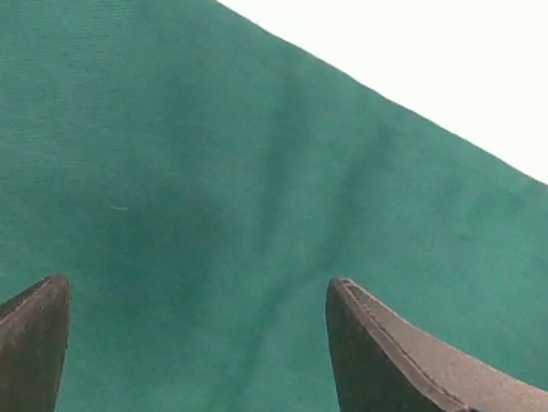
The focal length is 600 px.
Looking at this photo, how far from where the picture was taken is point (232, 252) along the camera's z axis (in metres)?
0.20

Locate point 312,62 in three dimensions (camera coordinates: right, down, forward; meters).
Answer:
(0.012, -0.046, 0.196)

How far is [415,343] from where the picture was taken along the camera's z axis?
0.10 meters

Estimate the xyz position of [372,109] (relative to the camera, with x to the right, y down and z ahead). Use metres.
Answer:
(0.032, -0.031, 0.201)

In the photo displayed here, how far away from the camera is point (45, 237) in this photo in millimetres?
187

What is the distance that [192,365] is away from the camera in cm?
19.9

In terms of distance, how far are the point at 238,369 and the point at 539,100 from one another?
5.37 inches

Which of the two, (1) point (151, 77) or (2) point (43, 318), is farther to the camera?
(1) point (151, 77)

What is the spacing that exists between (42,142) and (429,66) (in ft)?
0.42

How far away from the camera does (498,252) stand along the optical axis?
0.21 metres

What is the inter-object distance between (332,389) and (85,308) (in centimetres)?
8.9

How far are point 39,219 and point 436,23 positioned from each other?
0.471 ft

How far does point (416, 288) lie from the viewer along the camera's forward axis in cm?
21.0

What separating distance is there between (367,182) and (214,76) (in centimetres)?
6.1

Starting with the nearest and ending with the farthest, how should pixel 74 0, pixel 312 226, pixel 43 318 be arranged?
pixel 43 318 → pixel 74 0 → pixel 312 226

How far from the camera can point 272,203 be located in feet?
0.65

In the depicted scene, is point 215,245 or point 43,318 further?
point 215,245

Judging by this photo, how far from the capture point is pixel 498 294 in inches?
8.47

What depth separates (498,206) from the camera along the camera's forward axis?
8.33 inches

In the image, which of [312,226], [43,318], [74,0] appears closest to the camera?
[43,318]

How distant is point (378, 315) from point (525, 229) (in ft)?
0.39

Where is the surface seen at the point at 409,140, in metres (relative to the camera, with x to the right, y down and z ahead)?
(0.044, -0.022, 0.204)
